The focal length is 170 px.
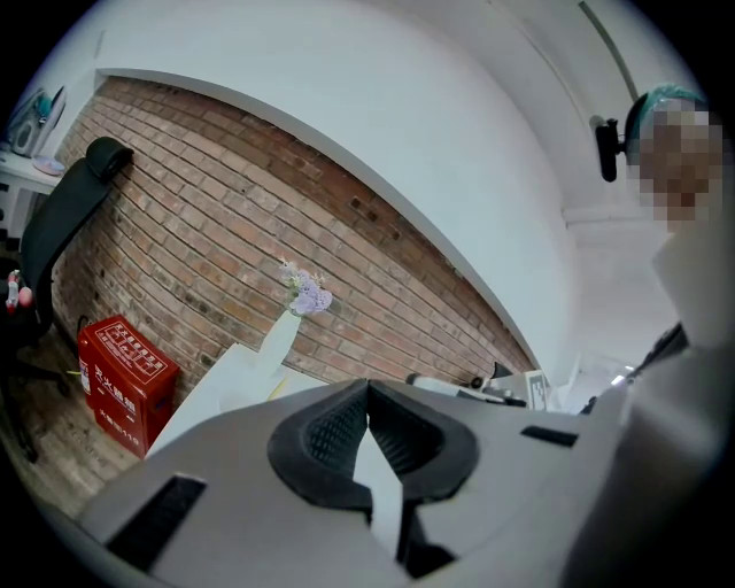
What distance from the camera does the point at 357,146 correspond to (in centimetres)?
42.0

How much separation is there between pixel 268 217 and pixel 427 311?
72.5 cm

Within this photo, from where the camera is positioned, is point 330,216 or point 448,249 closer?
point 330,216

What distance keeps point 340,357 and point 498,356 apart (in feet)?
3.763

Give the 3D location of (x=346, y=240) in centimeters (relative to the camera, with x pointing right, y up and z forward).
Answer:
(-7.4, 19.1, 59.2)

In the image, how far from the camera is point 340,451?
0.239ft

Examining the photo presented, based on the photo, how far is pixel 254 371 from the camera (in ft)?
1.385

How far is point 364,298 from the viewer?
642 mm

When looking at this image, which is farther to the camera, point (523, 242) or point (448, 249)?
point (523, 242)

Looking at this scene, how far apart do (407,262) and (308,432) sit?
2.229 ft

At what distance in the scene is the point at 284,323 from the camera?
436 mm

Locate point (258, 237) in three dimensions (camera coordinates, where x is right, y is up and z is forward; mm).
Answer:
(-351, 188, 496)

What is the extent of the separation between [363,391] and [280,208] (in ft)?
1.987

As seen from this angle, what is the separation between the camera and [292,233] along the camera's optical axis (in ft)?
1.740

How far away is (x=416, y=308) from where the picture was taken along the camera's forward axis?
2.383ft

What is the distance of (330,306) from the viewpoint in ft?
1.979

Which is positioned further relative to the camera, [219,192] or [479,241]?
[479,241]

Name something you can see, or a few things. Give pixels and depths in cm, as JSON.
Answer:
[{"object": "vase", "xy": [278, 331], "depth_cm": 43.2}]
